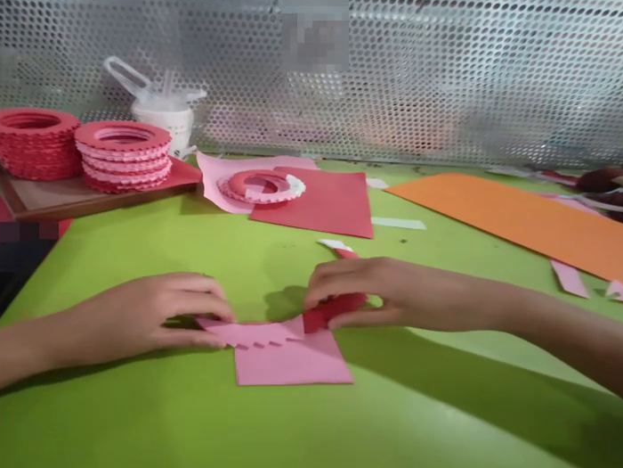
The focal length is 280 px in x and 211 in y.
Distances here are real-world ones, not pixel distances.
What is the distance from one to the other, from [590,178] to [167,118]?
2.517 feet

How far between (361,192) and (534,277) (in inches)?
9.16

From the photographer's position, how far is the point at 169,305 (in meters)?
0.153

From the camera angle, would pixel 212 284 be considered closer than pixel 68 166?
Yes

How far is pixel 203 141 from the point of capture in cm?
53.5

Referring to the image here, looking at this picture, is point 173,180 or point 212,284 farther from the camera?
point 173,180

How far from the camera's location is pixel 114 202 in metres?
0.301

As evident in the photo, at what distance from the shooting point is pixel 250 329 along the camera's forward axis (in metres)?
0.198

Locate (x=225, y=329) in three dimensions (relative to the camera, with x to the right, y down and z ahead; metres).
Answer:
(-0.061, 0.092, 0.192)

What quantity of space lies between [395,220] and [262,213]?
0.175 m

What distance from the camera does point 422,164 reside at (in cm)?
66.8

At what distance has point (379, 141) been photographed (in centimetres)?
63.9

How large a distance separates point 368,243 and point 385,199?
142 millimetres

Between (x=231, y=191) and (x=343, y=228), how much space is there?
0.530ft

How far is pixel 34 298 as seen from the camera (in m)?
0.175

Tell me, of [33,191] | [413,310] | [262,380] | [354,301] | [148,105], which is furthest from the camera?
[148,105]

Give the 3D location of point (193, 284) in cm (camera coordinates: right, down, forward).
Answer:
(-8.1, 4.6, 17.9)

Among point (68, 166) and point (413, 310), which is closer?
point (413, 310)

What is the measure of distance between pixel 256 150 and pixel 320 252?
0.376 meters

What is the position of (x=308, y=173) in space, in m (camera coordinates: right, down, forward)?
(-0.009, -0.133, 0.497)

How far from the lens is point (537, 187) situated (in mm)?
651

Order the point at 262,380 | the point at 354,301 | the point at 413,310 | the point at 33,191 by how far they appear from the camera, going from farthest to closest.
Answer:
the point at 33,191, the point at 354,301, the point at 413,310, the point at 262,380

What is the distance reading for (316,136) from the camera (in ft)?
1.973
